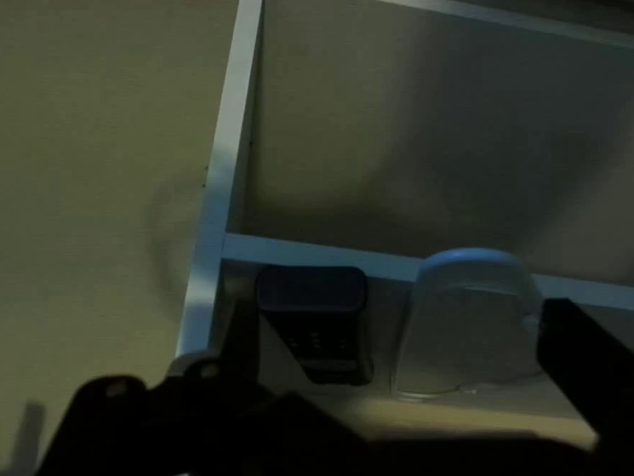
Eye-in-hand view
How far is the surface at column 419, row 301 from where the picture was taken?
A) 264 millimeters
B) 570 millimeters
A
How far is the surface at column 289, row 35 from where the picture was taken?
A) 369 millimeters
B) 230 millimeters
A
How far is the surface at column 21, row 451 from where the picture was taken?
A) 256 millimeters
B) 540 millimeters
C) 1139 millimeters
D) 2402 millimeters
B
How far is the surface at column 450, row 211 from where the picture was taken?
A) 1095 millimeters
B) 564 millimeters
B
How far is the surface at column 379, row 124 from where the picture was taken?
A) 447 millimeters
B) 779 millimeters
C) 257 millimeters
A
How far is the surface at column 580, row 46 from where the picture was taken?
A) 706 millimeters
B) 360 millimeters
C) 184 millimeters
B
